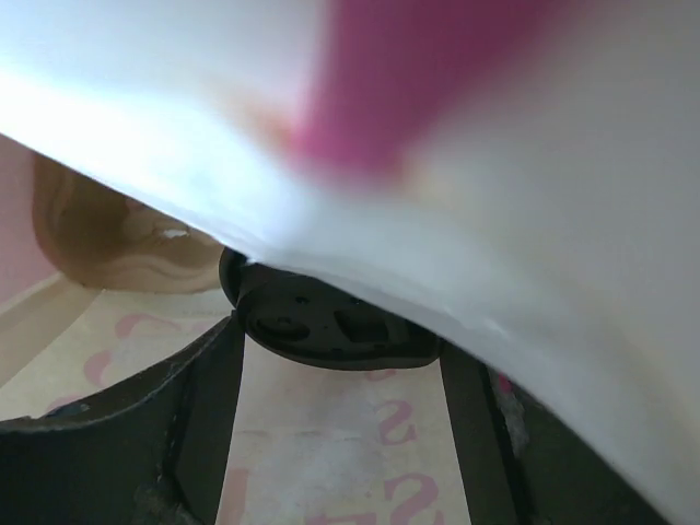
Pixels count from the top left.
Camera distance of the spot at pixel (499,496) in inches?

3.4 in.

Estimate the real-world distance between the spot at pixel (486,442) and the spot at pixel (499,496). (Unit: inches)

0.4 in.

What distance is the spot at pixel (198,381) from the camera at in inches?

3.8 in.

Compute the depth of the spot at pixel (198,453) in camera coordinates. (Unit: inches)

3.7 in.

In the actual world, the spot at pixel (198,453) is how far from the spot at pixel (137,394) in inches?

0.9 in.

